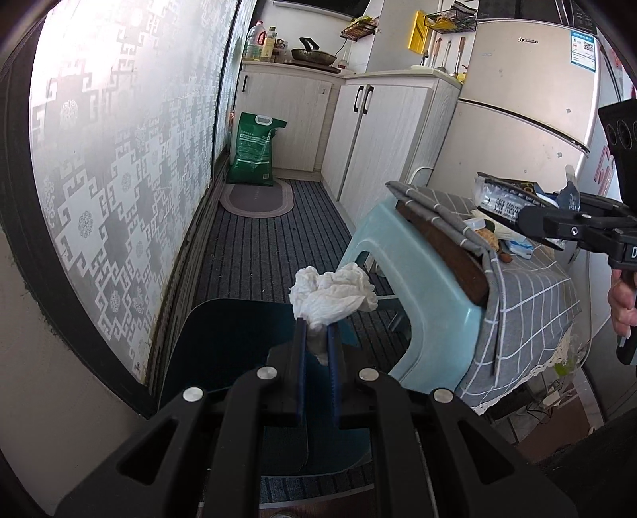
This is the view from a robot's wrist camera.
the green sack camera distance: 121.5 centimetres
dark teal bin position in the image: [239, 343]
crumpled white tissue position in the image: [333, 297]
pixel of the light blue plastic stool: [414, 287]
